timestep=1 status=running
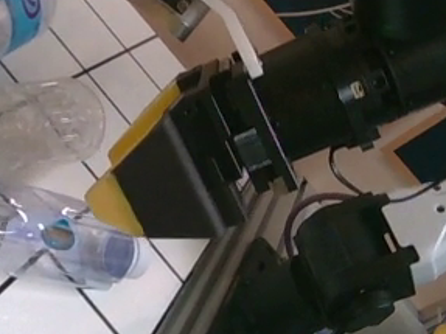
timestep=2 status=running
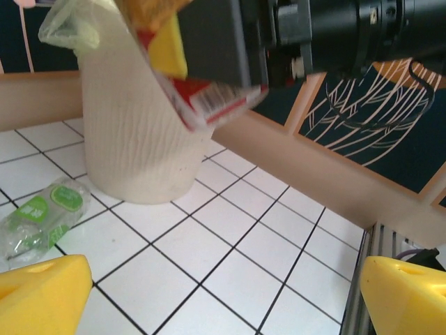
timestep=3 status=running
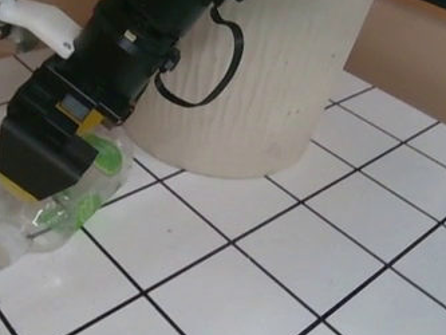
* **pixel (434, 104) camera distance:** 0.788 m
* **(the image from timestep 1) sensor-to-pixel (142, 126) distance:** 0.361 m
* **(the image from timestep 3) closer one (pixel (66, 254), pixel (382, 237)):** pixel (66, 254)
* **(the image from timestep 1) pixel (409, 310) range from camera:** 0.849 m
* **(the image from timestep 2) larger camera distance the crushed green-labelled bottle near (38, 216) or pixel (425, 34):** the crushed green-labelled bottle near (38, 216)
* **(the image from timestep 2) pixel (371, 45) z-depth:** 0.171 m
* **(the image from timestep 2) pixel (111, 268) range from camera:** 0.379 m
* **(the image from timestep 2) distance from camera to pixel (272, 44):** 0.154 m
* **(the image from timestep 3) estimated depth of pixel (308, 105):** 0.488 m
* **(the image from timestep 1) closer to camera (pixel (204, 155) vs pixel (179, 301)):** pixel (204, 155)
